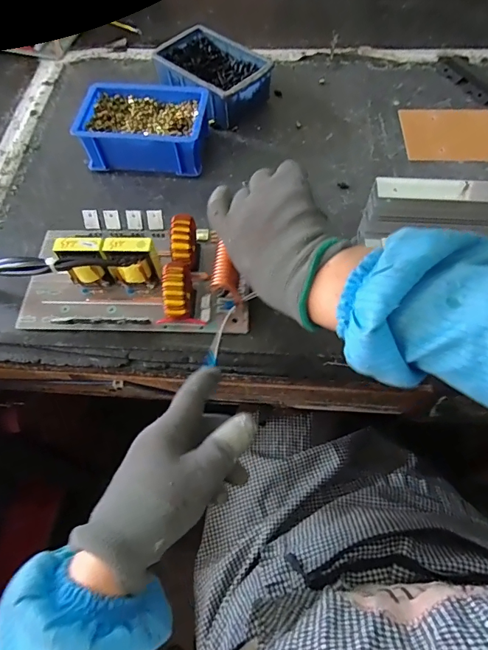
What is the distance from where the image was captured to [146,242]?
0.383 meters

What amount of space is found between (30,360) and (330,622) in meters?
0.337

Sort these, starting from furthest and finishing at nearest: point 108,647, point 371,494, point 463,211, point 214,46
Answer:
point 214,46, point 371,494, point 463,211, point 108,647

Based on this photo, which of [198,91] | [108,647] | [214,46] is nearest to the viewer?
[108,647]

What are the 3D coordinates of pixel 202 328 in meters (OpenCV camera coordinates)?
(-0.040, 0.003, 0.399)

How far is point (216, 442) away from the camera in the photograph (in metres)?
0.288

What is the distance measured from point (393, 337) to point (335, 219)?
0.834 feet

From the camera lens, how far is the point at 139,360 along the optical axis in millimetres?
400

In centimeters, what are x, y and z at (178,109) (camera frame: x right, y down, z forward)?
(-8.0, -26.5, 50.8)

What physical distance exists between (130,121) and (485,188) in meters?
0.408

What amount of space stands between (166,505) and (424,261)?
0.708 feet

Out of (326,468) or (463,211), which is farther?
(326,468)

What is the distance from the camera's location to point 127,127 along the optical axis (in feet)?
1.663

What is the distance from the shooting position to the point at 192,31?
1.942ft

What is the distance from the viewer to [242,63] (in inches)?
22.40

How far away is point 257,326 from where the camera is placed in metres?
0.400

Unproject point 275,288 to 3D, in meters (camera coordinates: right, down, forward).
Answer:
(0.024, -0.028, 0.315)

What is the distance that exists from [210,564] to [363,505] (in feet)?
0.579

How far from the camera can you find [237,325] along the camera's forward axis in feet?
1.311

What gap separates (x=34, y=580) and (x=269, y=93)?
60.6cm

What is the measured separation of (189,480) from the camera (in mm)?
267

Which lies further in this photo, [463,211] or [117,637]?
[463,211]

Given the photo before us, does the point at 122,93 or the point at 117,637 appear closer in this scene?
the point at 117,637
